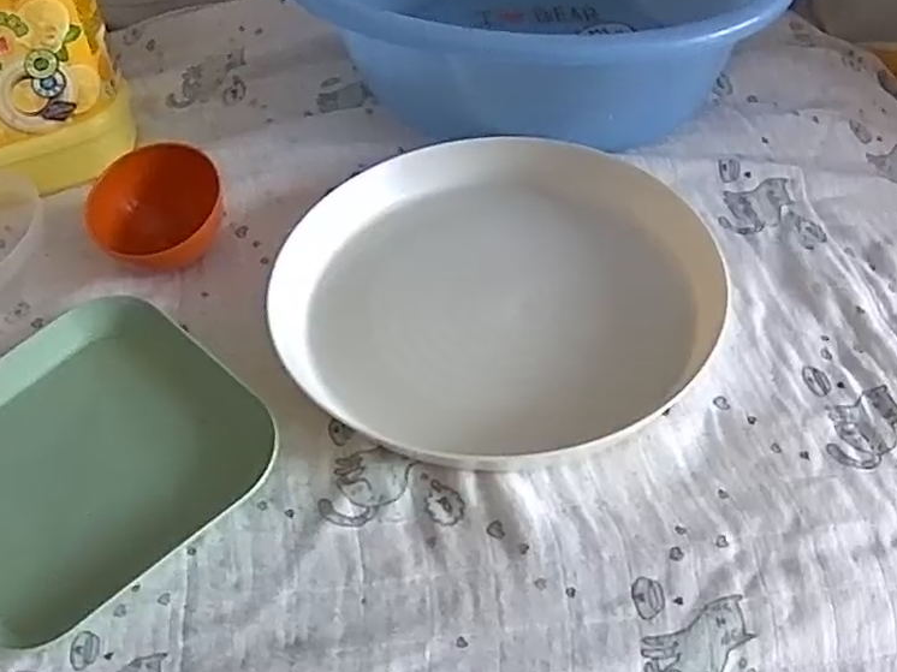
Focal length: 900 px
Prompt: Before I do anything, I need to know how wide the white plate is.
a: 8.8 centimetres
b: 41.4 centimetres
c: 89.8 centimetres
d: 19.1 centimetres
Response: d

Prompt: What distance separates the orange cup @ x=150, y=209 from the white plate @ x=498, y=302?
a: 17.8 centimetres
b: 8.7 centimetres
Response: a

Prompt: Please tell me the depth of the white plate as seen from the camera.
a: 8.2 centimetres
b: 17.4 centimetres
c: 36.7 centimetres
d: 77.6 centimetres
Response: c

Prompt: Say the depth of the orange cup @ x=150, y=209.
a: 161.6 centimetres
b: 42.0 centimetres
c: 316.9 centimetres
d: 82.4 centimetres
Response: b

